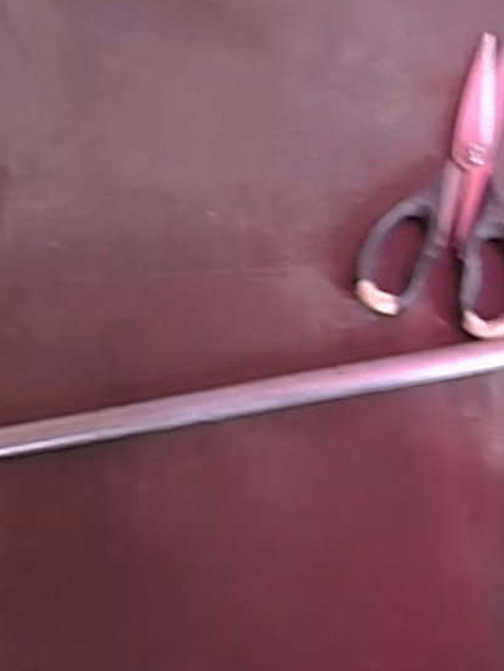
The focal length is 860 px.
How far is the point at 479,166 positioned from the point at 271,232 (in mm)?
148

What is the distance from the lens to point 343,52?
1.979ft

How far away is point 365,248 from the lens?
0.567 metres

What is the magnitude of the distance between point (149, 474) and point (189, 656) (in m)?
0.108

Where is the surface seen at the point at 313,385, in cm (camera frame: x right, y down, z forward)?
(3.9, 3.1, 54.8)

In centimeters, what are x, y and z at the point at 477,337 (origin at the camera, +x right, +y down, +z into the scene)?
(14.4, 0.1, 54.9)

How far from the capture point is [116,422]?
1.789ft

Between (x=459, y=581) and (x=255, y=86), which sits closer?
(x=459, y=581)

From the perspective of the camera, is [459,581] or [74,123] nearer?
[459,581]

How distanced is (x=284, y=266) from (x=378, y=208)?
7.5 cm

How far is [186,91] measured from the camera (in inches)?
23.85

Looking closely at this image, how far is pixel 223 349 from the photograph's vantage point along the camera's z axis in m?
0.572

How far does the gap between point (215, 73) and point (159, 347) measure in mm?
201

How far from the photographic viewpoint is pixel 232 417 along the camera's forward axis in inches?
21.61

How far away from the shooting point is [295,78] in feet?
1.969

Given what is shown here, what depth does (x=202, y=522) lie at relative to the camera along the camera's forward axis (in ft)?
1.774

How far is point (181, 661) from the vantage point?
524 millimetres

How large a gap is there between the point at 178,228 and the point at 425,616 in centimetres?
29.2

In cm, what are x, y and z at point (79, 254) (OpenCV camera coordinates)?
(-11.7, -5.5, 58.3)

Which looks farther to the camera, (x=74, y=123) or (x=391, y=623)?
(x=74, y=123)

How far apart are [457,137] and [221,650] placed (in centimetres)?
36.3
